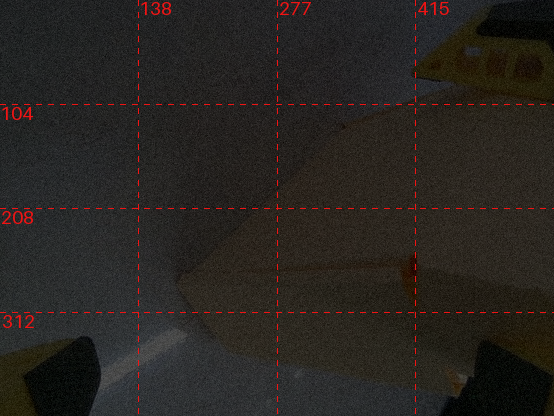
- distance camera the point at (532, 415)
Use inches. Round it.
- about 3 inches
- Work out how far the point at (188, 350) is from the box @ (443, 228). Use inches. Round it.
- about 5 inches
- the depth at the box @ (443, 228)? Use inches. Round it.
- about 4 inches
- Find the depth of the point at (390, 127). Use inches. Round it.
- about 8 inches
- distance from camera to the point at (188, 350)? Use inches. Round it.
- about 7 inches
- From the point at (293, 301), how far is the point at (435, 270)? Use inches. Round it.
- about 2 inches
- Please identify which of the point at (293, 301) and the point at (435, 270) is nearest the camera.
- the point at (435, 270)
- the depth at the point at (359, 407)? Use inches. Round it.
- about 11 inches
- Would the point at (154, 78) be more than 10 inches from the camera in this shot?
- no
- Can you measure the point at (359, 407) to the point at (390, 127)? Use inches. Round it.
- about 8 inches
